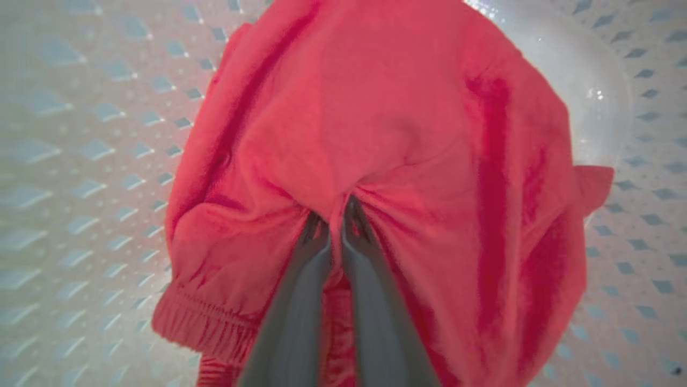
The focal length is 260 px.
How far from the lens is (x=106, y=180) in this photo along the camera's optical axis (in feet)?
0.309

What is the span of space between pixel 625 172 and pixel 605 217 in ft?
0.076

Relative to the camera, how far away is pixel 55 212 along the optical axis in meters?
0.080

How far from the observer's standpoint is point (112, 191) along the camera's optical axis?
98 mm

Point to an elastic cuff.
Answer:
(204, 328)

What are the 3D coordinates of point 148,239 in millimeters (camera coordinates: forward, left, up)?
(123, 94, -27)

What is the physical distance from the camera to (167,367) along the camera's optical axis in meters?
0.126

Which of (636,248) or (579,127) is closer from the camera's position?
(636,248)

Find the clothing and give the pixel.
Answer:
[386, 107]

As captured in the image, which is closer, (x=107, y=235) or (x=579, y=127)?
(x=107, y=235)

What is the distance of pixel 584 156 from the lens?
0.434ft

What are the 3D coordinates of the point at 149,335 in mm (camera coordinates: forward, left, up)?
(126, 97, -76)

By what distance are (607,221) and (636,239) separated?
1.2 cm

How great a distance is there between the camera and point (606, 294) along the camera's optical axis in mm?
109

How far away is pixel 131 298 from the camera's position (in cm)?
12.1

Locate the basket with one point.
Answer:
(80, 160)

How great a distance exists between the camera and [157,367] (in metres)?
0.122

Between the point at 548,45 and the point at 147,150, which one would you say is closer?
the point at 147,150

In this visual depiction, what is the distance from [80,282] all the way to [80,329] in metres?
0.021

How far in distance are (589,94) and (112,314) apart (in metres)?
0.253
